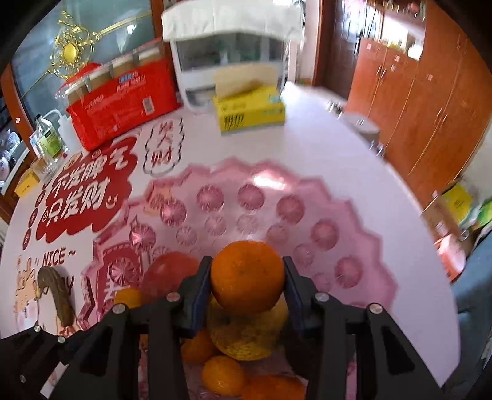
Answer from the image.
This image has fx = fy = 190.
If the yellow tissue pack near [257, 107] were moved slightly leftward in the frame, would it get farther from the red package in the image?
no
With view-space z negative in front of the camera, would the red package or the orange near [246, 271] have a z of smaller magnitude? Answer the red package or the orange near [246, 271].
the orange
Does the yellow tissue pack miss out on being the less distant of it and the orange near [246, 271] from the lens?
yes
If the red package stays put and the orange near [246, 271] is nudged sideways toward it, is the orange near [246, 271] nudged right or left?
left
